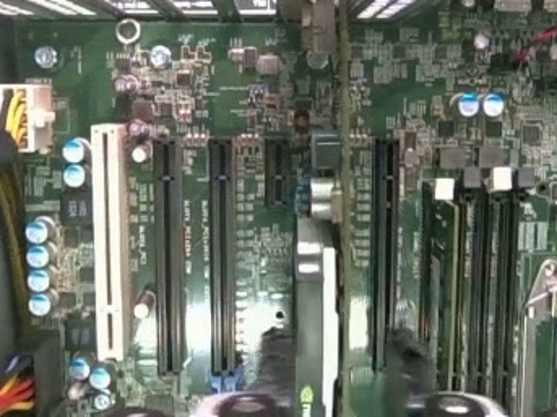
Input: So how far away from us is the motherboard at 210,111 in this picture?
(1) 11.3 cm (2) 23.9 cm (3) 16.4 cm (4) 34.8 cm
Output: (2)
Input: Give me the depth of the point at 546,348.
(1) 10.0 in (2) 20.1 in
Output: (1)
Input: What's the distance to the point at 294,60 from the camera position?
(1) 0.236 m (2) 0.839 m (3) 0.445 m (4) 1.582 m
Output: (1)
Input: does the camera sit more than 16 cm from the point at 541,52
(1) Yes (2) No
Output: (1)
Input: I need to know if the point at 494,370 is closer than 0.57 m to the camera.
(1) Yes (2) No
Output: (1)
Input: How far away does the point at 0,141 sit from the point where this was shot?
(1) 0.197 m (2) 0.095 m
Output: (1)
